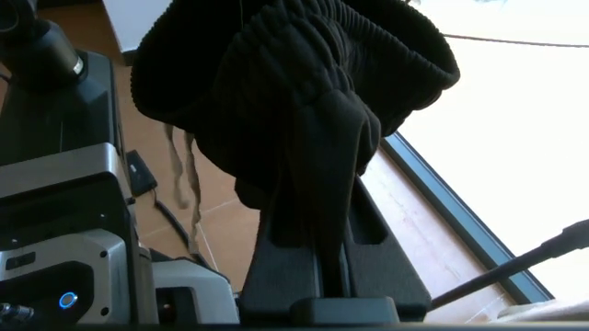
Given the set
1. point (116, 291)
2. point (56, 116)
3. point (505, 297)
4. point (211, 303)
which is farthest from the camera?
point (505, 297)

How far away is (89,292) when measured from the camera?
30.3cm

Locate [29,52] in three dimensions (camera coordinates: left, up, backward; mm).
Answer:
(342, 146, -381)

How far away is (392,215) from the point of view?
1.264 meters

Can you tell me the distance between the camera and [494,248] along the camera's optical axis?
116.5cm

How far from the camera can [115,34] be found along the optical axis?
62.56 inches

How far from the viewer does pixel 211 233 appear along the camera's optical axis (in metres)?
1.145

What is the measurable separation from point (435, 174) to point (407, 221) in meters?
0.302

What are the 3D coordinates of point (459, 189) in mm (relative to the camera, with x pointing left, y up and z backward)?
(-760, -112, -1355)

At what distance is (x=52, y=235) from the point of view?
1.105 ft

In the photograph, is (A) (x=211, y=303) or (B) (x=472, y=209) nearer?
(A) (x=211, y=303)

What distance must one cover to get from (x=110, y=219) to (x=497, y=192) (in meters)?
1.406

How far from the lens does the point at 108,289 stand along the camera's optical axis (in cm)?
29.8

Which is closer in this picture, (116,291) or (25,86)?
(116,291)

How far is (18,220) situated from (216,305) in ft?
1.844

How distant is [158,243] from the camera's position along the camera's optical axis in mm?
1109

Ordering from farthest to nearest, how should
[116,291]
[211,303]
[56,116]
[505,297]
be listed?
1. [505,297]
2. [211,303]
3. [56,116]
4. [116,291]

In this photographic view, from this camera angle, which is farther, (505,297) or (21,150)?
(505,297)

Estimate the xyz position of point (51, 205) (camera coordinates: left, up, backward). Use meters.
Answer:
(0.287, -0.048, -0.348)

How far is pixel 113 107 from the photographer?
436 mm

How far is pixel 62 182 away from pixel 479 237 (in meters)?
1.346

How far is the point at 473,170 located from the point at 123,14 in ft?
6.207

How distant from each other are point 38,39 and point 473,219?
1.447 m
